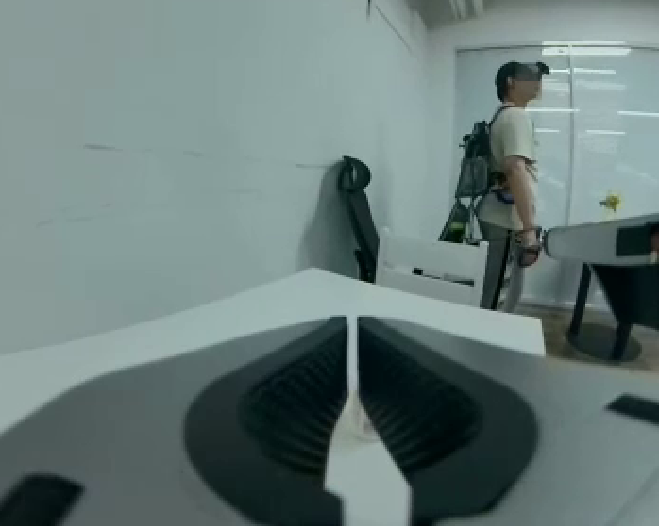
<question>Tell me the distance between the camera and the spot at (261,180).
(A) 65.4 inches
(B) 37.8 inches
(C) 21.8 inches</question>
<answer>(B) 37.8 inches</answer>
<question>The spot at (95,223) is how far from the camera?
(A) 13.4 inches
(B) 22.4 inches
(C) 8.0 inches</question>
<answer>(B) 22.4 inches</answer>
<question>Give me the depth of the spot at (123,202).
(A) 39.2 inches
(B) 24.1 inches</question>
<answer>(B) 24.1 inches</answer>
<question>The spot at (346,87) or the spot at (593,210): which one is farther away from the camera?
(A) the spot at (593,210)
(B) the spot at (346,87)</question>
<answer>(A) the spot at (593,210)</answer>
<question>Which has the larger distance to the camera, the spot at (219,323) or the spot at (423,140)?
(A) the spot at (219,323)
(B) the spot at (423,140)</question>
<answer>(B) the spot at (423,140)</answer>
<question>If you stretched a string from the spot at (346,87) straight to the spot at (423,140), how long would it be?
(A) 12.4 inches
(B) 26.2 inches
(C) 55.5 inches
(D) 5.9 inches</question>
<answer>(C) 55.5 inches</answer>
